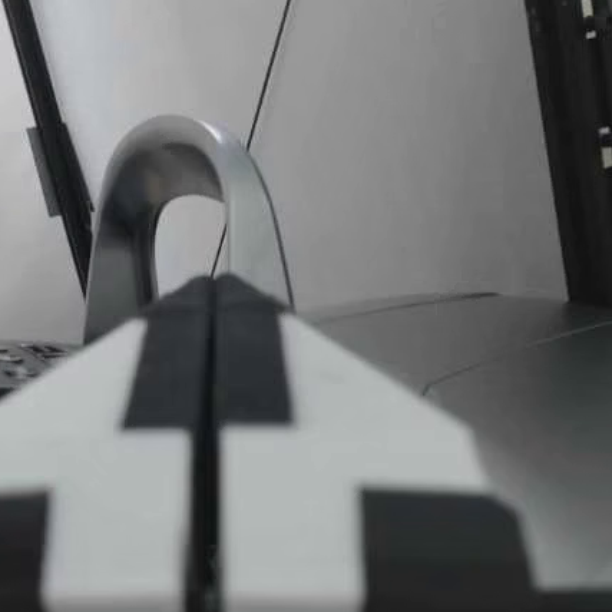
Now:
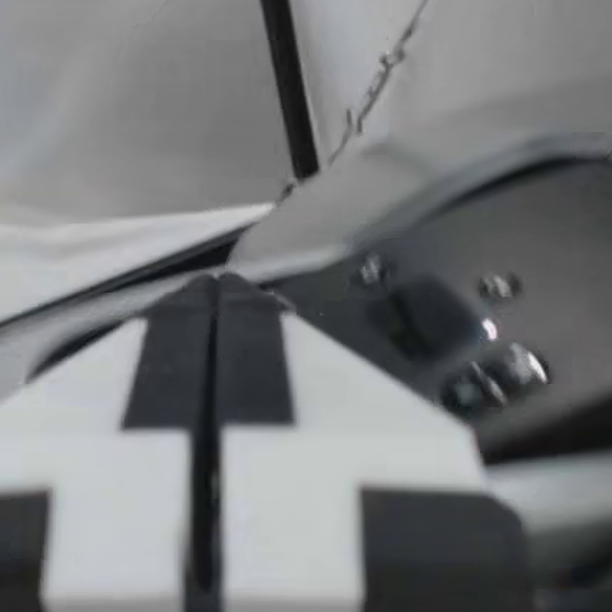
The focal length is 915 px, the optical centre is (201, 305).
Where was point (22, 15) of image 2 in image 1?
out of view
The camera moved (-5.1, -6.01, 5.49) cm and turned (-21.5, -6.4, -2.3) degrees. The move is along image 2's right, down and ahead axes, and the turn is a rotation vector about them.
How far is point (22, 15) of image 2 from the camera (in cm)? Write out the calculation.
In image 1: out of view, so can't triangulate
Depth by eye ≈ 79.2 cm
